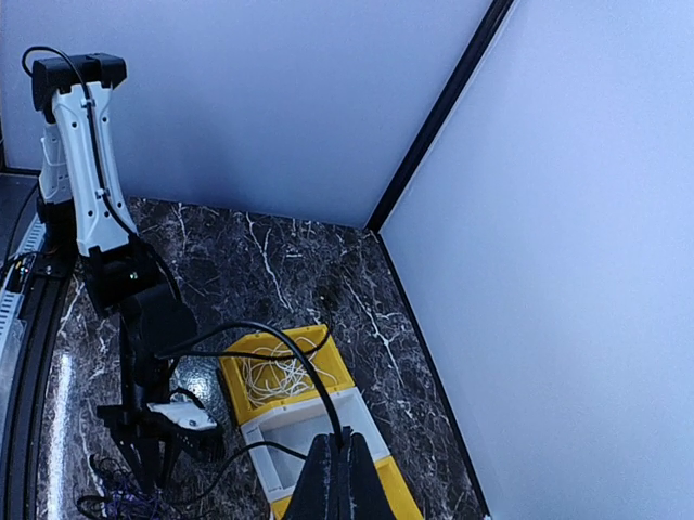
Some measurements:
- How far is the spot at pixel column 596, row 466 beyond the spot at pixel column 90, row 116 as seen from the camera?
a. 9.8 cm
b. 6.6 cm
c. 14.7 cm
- a.
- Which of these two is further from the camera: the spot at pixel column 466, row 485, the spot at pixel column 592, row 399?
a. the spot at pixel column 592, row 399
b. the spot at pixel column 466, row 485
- b.
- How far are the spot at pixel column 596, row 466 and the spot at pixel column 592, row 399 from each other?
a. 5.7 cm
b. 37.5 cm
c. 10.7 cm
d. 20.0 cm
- c.
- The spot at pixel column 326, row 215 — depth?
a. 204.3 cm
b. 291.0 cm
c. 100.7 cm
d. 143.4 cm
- c.
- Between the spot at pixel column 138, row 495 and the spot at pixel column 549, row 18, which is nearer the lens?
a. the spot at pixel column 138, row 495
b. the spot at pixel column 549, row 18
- a.
